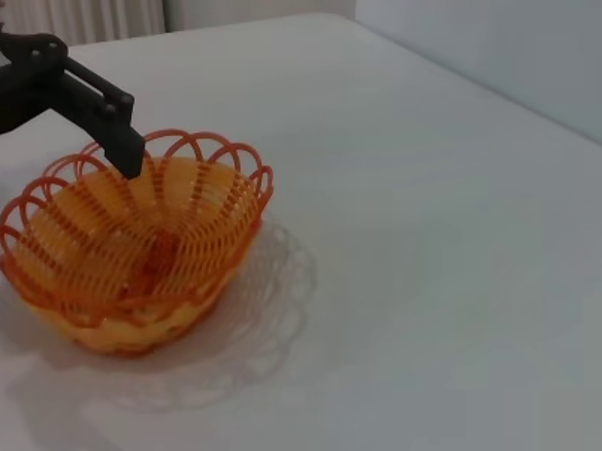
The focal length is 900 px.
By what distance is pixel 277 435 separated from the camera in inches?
14.13

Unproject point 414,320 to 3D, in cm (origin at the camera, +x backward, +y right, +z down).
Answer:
(-42.9, 5.4, 4.5)

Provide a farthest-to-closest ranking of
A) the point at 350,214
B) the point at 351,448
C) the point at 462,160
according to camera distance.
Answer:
the point at 462,160
the point at 350,214
the point at 351,448

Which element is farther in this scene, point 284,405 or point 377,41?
point 377,41

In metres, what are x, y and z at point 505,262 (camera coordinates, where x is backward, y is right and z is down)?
(-0.477, 0.108, 0.019)

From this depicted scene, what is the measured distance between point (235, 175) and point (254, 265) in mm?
48

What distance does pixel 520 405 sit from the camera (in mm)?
374

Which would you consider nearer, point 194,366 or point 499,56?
point 194,366

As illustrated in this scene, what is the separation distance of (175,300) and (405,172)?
0.24m

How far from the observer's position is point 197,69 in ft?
2.47

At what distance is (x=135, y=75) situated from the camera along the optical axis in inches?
29.11

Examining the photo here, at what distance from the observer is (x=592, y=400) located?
377 millimetres

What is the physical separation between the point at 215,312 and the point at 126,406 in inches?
3.03

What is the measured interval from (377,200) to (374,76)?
0.22 metres

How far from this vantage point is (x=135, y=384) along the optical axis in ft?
1.27

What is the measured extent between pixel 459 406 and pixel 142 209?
20.3 cm

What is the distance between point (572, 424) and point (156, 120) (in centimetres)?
39.5

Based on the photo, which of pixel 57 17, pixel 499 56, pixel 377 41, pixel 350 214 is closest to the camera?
pixel 350 214

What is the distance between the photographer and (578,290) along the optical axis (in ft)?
1.49

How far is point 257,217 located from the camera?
1.454ft

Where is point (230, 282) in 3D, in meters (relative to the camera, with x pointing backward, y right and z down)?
(-0.459, -0.036, 0.029)

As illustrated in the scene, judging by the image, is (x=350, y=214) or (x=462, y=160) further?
(x=462, y=160)

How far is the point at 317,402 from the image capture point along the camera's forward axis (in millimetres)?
377
